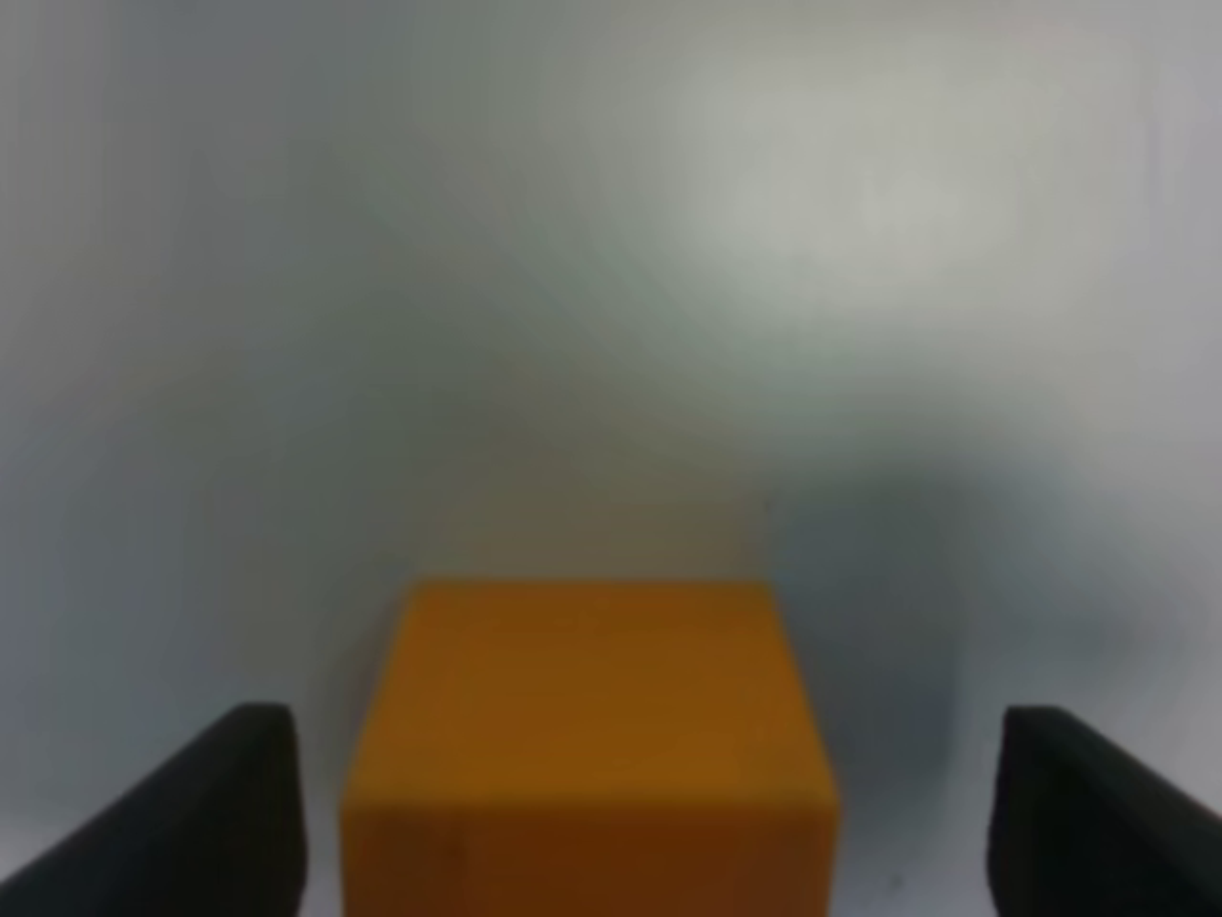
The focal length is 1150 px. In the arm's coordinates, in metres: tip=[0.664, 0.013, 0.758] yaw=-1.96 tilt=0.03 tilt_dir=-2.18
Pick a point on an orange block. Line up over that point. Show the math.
Orange block: at (583, 749)
Going straight down, the gripper lands at: (653, 748)
Gap right in the image ≈ -0.007 m
Gap up in the image ≈ 0.010 m
Image right, in the arm's axes = (cos(yaw), sin(yaw)) = (cos(-1.96), sin(-1.96)) = (-0.379, -0.925)
Image up, in the arm's axes = (-sin(yaw), cos(yaw)) = (0.925, -0.379)
Move = gap right × image right + gap up × image up = -0.007 × (-0.379, -0.925) + 0.010 × (0.925, -0.379) = (0.012, 0.003) m
Target = tip + move = (0.664, 0.013) + (0.012, 0.003) = (0.676, 0.016) m
Length of the move = √(0.012² + 0.003²) = 0.012 m
Lined up before the move (within 0.02 m)? 0.012 < 0.02, so yes
